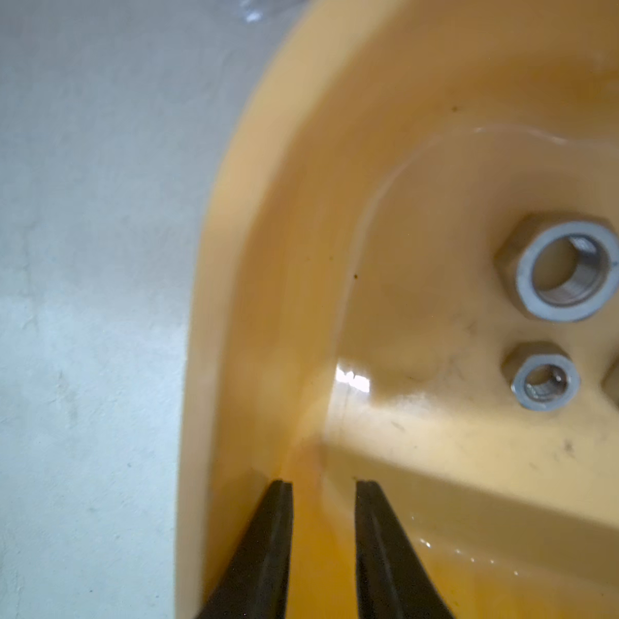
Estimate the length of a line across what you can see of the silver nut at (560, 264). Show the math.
True size ≈ 2.5 cm
Endpoints: (560, 213), (560, 321)
Size in the image = 321 − 213 = 108 px
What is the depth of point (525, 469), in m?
0.11
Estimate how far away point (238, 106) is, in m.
0.10
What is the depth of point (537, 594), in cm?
12.4
